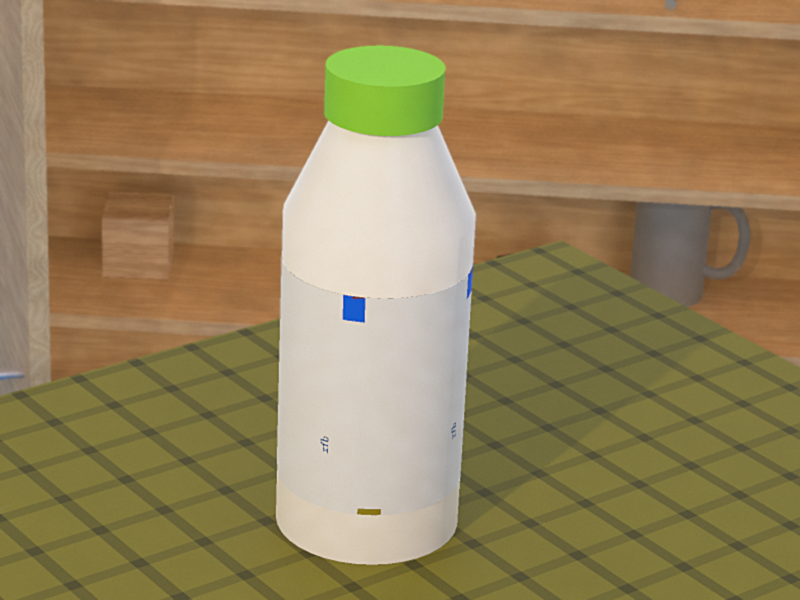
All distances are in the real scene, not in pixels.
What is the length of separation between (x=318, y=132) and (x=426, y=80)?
4.884ft

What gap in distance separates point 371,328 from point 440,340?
2.0 cm

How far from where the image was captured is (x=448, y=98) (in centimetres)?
215.5

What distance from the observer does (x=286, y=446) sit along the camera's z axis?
0.647 metres

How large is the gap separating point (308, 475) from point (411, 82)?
11.0cm

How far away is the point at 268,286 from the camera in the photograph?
7.059ft

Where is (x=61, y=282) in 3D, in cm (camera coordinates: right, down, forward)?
(-29.5, -1.5, 214.1)

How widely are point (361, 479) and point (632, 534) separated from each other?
8.1 cm

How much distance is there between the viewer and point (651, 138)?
2110 mm

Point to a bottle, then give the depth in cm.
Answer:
(374, 318), 61.6 cm

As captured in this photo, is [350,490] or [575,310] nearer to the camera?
[350,490]

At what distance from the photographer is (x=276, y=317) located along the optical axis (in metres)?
2.095

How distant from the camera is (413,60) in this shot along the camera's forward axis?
2.029 feet

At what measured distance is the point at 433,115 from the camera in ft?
2.003

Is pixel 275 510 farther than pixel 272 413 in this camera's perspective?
No

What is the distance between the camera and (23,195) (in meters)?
1.624

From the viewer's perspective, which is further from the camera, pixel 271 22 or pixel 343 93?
pixel 271 22

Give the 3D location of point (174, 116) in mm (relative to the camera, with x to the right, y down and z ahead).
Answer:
(-194, -158, 2110)
